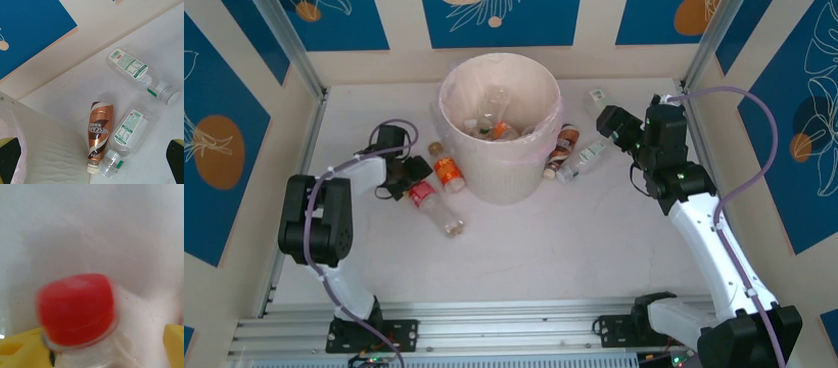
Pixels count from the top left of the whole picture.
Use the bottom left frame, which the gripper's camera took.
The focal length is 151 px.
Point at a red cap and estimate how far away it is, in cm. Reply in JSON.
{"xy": [75, 306], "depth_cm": 7.6}
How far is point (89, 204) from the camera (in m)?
0.085
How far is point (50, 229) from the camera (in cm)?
8.1
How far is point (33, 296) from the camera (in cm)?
8.5
